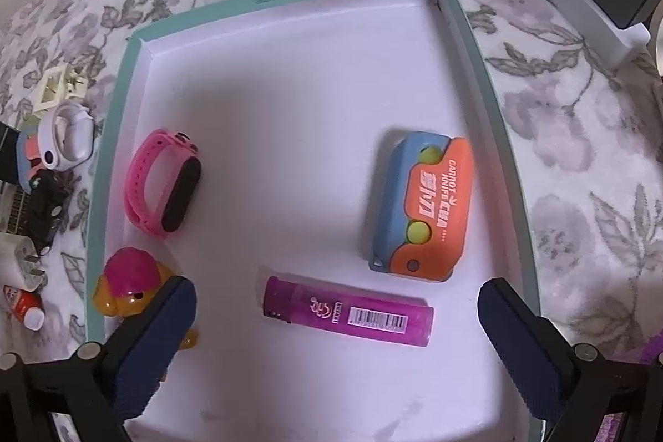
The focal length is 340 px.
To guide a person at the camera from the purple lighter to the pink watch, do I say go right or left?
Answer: left
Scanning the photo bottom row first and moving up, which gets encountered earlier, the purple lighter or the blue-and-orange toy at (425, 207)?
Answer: the purple lighter
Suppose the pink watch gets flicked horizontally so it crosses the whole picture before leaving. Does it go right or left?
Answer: right
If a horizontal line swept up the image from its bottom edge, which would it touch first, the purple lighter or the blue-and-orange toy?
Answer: the purple lighter
